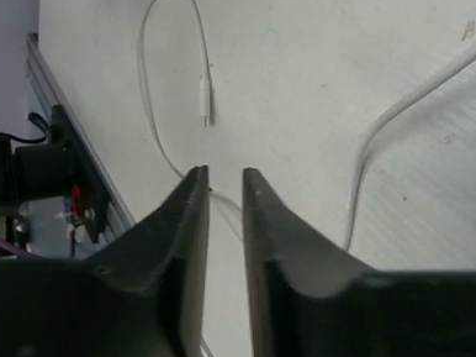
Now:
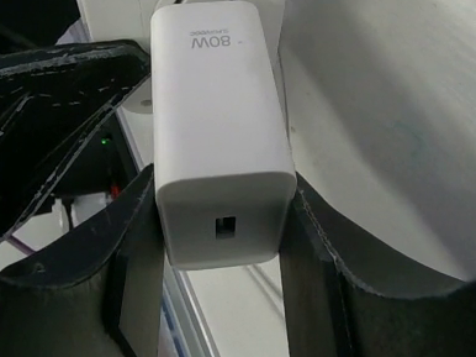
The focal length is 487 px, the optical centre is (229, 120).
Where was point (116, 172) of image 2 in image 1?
[77, 173]
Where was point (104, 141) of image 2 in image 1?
[64, 149]
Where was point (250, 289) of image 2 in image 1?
hidden
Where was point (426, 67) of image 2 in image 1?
out of view
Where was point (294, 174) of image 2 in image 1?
moved
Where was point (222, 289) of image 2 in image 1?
hidden
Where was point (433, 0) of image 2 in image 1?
out of view
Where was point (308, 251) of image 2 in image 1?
on the gripper
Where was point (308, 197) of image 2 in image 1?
on the gripper
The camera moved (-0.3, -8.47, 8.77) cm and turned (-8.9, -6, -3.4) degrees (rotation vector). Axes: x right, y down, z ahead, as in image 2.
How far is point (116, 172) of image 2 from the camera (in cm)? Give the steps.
In image 1: (77, 173)
Lens distortion: small
With the camera's turn undone = (77, 173) rotated by (8.9, 6, 3.4) degrees = (131, 89)
Shift in y = 89 - 172 = -83 px
Pixels from centre = 89 - 120 = -31 px
Depth = (focal length * move down - pixels from centre * move ahead) / shift = (487 * (-8.47) - (-31) * 8.77) / (-83) = (-4124.89 - (-271.87)) / (-83) = -3853.02 / (-83) = 46.4 cm
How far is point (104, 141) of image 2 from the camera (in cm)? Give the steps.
In image 1: (64, 149)
Lens distortion: small
With the camera's turn undone = (64, 149) rotated by (8.9, 6, 3.4) degrees = (119, 65)
Shift in y = 65 - 141 = -76 px
Pixels from centre = 65 - 120 = -55 px
Depth = (focal length * move down - pixels from centre * move ahead) / shift = (487 * (-8.47) - (-55) * 8.77) / (-76) = (-4124.89 - (-482.35)) / (-76) = -3642.54 / (-76) = 47.9 cm
